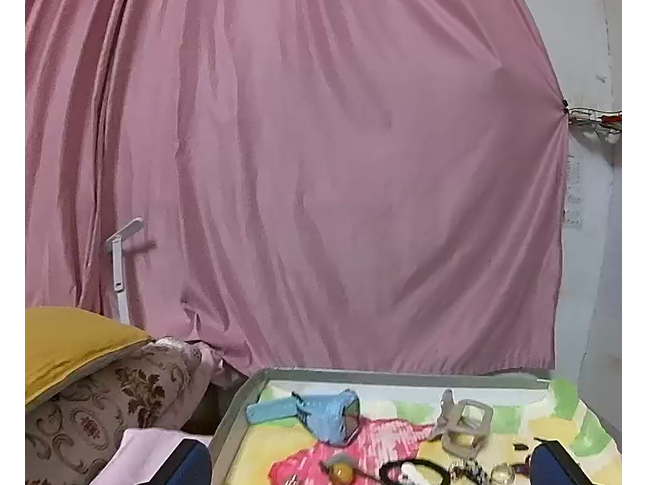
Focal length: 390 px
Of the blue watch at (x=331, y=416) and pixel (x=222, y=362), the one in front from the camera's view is the blue watch at (x=331, y=416).
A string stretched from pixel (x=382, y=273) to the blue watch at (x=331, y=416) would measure 95.6 cm.
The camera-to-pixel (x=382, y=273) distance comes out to 122.5 cm.
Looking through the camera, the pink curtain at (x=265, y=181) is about 123.9 cm away.
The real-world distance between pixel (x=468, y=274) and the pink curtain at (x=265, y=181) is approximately 72.7 cm.
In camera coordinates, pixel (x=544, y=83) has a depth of 111.7 cm.
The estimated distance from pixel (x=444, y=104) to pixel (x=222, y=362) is 109.1 cm.
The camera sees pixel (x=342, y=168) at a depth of 121.8 cm.
